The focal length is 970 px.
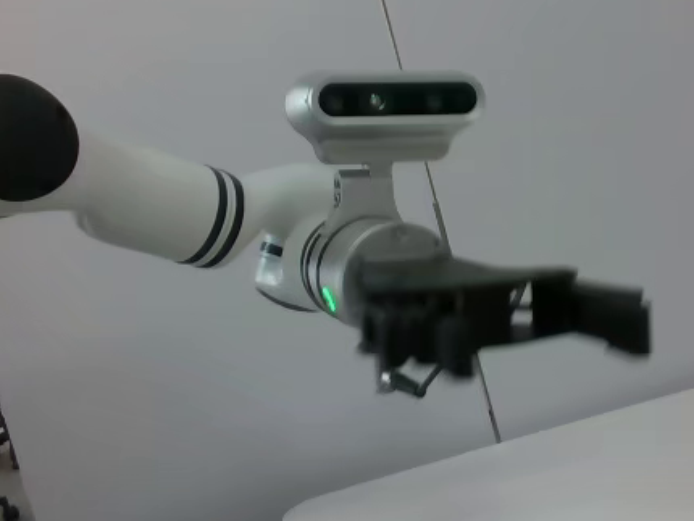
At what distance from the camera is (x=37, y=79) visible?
810 mm

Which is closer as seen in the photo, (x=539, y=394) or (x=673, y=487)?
(x=673, y=487)

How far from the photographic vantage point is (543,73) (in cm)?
82.3

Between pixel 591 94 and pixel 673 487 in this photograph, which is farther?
pixel 591 94

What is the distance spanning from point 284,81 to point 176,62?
3.51 inches

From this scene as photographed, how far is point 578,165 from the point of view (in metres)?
0.83

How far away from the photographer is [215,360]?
833 millimetres

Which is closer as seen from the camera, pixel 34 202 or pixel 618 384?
pixel 34 202

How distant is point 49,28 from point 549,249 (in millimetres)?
453

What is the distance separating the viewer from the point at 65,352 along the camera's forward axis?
0.83 metres

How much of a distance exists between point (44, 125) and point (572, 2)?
51.4cm

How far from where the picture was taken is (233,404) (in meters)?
0.84

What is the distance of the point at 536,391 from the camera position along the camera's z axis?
847 millimetres

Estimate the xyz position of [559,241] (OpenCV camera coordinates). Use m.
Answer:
(0.184, -0.017, 0.837)

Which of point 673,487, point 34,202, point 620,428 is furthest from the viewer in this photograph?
point 620,428

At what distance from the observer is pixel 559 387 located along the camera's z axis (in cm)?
84.7

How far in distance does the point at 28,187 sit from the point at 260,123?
37.8 centimetres

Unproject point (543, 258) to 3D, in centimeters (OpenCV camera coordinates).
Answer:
(17.0, -0.1, 83.8)

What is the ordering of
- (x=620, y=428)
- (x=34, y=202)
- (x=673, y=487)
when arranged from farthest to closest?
1. (x=620, y=428)
2. (x=673, y=487)
3. (x=34, y=202)

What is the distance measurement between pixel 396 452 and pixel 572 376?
0.546ft

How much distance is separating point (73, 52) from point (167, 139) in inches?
3.98

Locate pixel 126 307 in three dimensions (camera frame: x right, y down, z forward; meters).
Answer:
(-0.182, 0.038, 0.827)

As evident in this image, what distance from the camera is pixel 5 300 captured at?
82.4 centimetres
